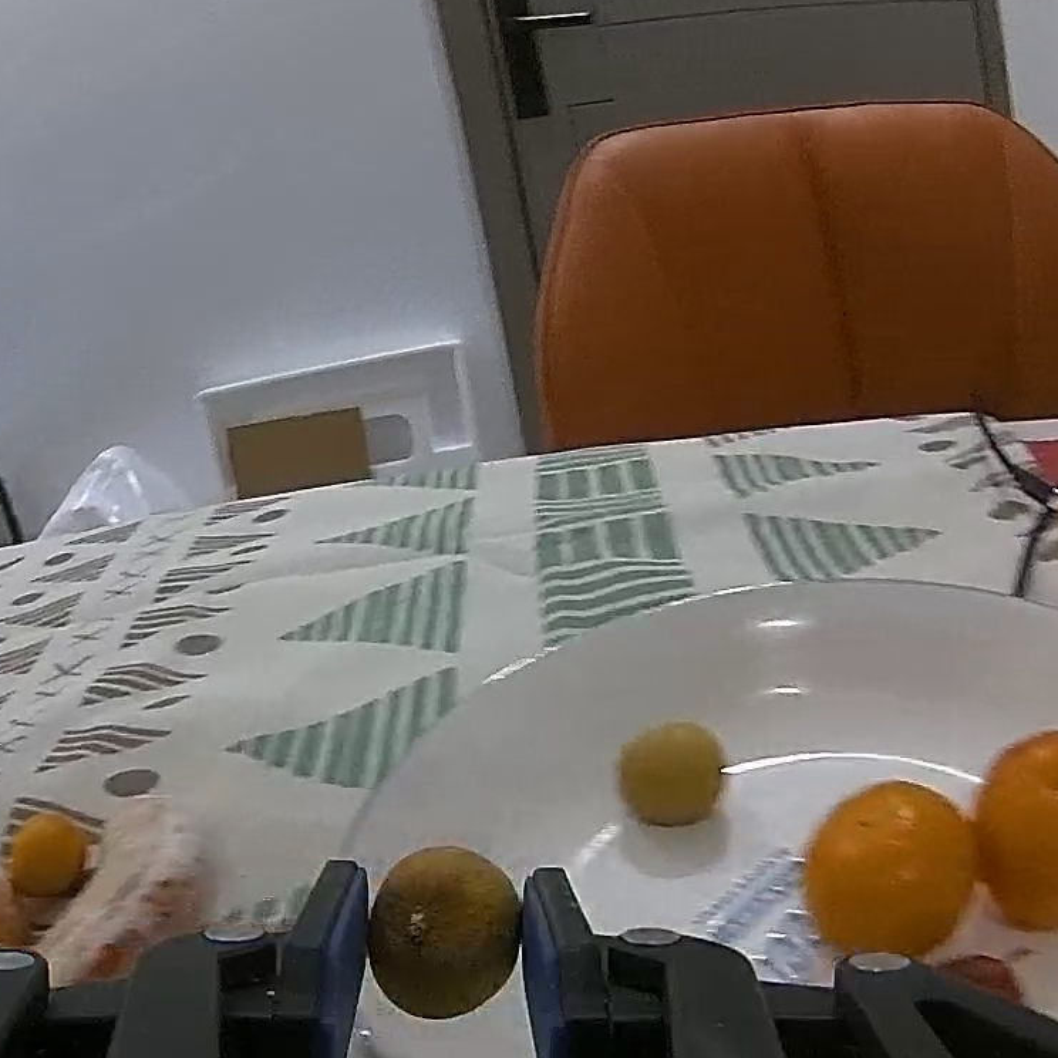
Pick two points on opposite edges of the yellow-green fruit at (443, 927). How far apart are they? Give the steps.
Physical size ≈ 2.2 cm
Edge pixels: (443, 846), (443, 1017)
Size in the image = 1017 - 846 = 171 px
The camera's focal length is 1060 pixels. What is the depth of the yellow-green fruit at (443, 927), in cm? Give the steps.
Depth = focal length * physical size / size in the image = 1060 * 2.2 / 171 = 13.6 cm
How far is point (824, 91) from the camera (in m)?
1.431
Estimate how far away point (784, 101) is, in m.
1.449
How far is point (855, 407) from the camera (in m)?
0.748
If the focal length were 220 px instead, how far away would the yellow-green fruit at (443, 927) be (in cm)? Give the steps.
Depth = focal length * physical size / size in the image = 220 * 2.2 / 171 = 2.8 cm
